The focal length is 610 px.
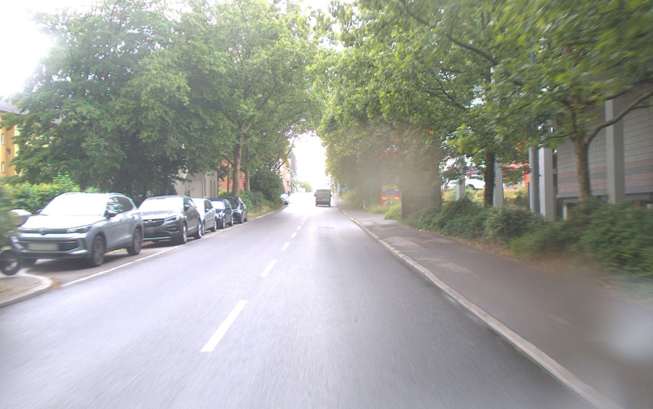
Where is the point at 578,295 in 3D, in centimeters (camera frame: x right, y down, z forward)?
(369, 127, 887)

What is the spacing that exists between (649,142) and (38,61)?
33182mm

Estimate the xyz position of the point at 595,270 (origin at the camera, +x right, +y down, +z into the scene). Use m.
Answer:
(4.65, 1.09, 10.46)

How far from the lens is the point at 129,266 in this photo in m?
13.6

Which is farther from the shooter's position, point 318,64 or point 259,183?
point 259,183

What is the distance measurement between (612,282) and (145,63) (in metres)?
33.1

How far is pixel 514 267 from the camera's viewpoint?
40.6 feet

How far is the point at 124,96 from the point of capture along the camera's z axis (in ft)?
115

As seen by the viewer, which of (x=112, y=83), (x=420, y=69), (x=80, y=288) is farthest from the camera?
(x=112, y=83)

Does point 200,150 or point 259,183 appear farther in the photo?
point 259,183

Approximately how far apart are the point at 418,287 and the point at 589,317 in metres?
3.85

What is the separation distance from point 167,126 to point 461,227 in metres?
22.0

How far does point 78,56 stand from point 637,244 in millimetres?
34183

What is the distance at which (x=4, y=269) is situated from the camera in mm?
11284

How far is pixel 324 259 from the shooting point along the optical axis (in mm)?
15546

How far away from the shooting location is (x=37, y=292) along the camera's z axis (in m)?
9.59

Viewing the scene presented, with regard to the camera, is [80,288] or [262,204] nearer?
[80,288]

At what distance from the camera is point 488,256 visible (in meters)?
14.8

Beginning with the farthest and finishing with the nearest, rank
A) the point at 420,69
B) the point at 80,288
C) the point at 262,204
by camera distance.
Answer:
the point at 262,204 > the point at 420,69 > the point at 80,288

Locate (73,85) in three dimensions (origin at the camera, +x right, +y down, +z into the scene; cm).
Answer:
(-1454, -655, 3538)

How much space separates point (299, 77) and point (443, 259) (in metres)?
30.3

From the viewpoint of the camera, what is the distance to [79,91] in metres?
35.7

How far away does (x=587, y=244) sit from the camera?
1093cm
